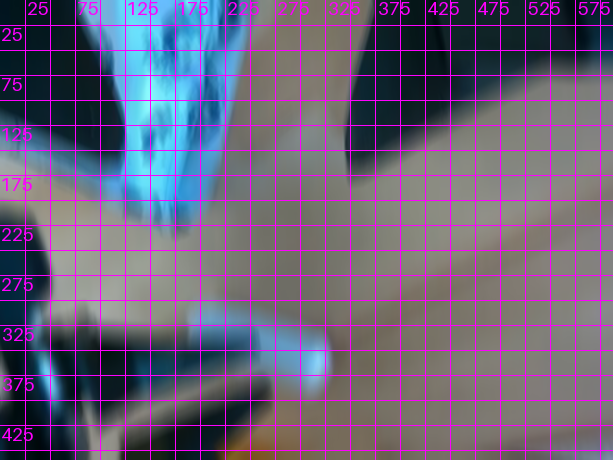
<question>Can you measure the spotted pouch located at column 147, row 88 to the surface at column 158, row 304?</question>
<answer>0.156 m</answer>
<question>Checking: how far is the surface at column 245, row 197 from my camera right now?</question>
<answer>0.230 m</answer>
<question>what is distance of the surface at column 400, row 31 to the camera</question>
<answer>0.072 m</answer>
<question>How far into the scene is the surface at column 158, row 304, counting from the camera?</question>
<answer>0.282 m</answer>
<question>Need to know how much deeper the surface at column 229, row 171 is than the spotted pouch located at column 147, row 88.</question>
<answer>0.046 m</answer>
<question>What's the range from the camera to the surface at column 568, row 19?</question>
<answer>0.037 m</answer>
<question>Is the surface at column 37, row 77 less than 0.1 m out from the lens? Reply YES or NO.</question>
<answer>YES</answer>
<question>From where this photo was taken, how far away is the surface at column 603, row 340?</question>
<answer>0.187 m</answer>
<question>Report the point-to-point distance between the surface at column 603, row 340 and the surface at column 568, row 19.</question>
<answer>0.193 m</answer>
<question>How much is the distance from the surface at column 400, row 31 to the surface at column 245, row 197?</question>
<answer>0.166 m</answer>
